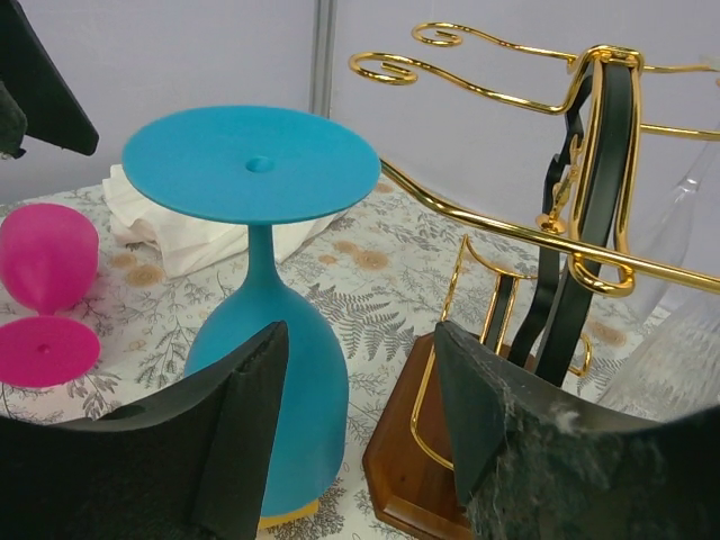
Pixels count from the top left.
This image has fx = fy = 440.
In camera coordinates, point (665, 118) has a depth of 51 cm.
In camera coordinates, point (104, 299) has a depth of 44 cm.
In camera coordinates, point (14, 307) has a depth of 42 cm.
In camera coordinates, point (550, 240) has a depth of 13 cm.
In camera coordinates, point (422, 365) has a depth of 41 cm.
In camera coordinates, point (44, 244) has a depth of 39 cm.
